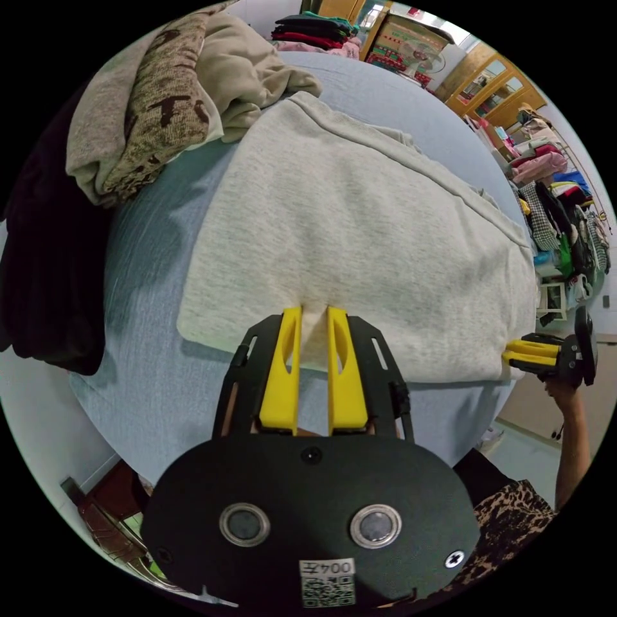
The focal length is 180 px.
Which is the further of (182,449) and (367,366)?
(182,449)

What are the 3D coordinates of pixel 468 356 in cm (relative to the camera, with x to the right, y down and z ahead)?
(20.3, 5.4, 17.4)

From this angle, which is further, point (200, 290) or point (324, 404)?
point (324, 404)

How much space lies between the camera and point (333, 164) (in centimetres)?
15.9

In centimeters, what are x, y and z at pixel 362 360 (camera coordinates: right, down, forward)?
(2.5, 2.2, 8.3)

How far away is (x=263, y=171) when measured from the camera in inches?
5.20

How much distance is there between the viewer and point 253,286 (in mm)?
137

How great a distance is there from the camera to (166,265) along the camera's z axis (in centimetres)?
15.3

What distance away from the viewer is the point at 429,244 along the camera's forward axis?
6.47 inches

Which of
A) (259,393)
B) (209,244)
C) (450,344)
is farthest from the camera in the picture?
(450,344)

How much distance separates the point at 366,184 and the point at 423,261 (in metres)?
0.11

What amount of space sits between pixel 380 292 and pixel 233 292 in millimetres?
131

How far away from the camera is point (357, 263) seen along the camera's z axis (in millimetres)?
165

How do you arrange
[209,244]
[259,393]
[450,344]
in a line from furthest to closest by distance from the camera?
[450,344], [209,244], [259,393]

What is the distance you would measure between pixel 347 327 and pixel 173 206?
23.0 cm

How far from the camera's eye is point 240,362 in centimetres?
8.1

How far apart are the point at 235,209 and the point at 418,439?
0.35m

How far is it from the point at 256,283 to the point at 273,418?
0.10 metres

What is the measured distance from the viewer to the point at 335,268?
16.1cm

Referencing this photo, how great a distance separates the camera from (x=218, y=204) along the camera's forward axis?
121 millimetres

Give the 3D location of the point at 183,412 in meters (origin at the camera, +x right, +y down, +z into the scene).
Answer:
(-0.142, 0.110, 0.154)

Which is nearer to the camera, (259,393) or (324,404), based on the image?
(259,393)

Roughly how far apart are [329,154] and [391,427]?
24.6 centimetres
